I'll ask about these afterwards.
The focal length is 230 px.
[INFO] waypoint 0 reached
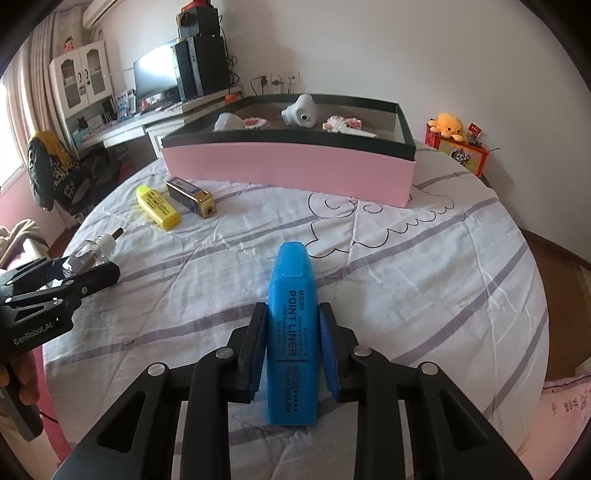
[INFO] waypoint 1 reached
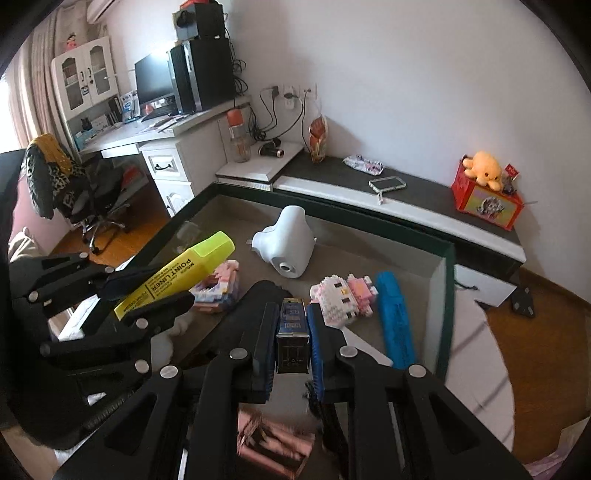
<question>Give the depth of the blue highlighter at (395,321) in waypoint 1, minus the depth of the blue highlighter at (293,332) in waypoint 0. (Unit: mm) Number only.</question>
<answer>75</answer>
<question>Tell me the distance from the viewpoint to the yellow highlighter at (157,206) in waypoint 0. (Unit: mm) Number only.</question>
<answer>192</answer>
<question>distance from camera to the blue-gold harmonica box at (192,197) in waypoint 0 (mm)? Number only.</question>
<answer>185</answer>
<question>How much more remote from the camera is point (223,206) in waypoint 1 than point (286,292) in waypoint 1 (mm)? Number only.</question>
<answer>70</answer>
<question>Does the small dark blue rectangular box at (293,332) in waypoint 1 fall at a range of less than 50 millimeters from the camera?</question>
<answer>no</answer>
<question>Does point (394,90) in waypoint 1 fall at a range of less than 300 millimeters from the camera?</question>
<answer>no</answer>
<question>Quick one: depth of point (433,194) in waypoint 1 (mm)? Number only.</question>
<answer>835</answer>
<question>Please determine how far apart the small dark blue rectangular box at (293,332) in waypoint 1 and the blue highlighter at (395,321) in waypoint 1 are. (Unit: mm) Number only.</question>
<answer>118</answer>
